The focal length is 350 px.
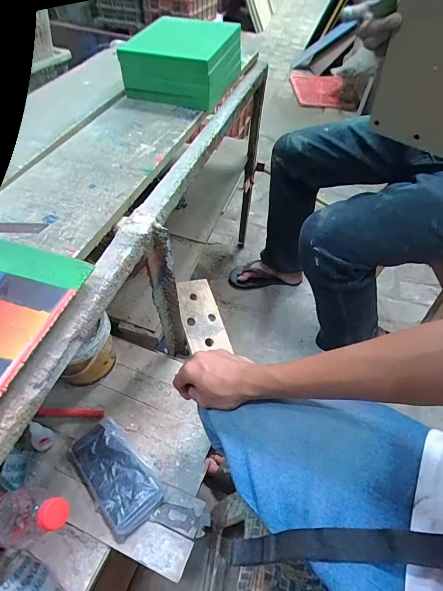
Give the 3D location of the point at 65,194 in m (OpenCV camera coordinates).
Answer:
(-0.223, -0.144, 0.499)

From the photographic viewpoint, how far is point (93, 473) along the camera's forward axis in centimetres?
54.8

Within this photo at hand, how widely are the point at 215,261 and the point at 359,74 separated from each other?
72.45 inches

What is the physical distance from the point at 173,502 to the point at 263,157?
5.782 feet

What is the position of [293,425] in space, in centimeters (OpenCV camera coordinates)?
(8.1, 14.6, 39.3)

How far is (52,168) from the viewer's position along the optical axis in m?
0.541

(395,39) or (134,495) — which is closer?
(395,39)

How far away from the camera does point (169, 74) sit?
0.627 metres

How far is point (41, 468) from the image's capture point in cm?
56.6

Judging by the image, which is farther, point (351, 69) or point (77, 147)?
point (351, 69)

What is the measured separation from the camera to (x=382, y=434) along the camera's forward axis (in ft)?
1.178

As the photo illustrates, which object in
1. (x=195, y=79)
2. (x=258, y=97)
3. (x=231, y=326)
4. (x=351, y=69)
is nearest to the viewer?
(x=195, y=79)

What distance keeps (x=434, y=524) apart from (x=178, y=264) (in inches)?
26.18

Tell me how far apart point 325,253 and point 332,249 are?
0.014 metres

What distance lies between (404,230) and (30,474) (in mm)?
712

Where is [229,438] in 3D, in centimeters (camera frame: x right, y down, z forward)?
(1.0, 17.2, 42.1)

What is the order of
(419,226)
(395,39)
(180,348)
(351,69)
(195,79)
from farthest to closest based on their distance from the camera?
(351,69) → (180,348) → (195,79) → (419,226) → (395,39)

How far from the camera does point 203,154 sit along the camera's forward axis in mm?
624

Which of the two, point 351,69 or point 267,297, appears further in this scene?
point 351,69

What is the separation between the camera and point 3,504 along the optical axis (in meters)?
0.440

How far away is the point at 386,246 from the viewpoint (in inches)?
22.47

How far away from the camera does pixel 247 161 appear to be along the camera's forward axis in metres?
1.063

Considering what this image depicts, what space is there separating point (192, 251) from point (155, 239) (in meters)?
0.348
